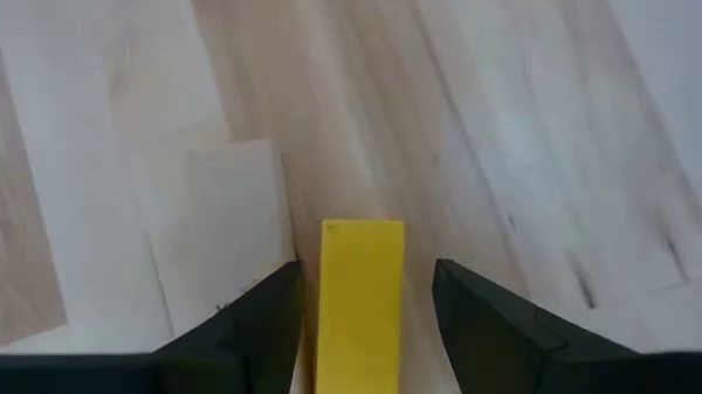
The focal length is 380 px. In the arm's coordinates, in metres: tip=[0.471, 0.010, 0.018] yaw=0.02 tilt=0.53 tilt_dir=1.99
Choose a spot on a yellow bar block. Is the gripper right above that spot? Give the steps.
Yellow bar block: at (362, 316)
Where the gripper would land: (369, 276)
Error right in the image ≈ -0.002 m
Error up in the image ≈ -0.012 m
Image right, in the arm's axes = (cos(yaw), sin(yaw)) = (cos(0.02), sin(0.02)) = (1.000, 0.020)
Image up, in the arm's axes = (-sin(yaw), cos(yaw)) = (-0.020, 1.000)
Move = error right * image right + error up * image up = -0.002 * (1.000, 0.020) + (-0.012) * (-0.020, 1.000) = (-0.002, -0.012) m
New position = tip + move = (0.471, 0.010) + (-0.002, -0.012) = (0.469, -0.002) m
Distance to move = sqrt((-0.002)^2 + (-0.012)^2) = 0.012 m
Lined up (within 0.02 m)? 0.012 < 0.02, so yes
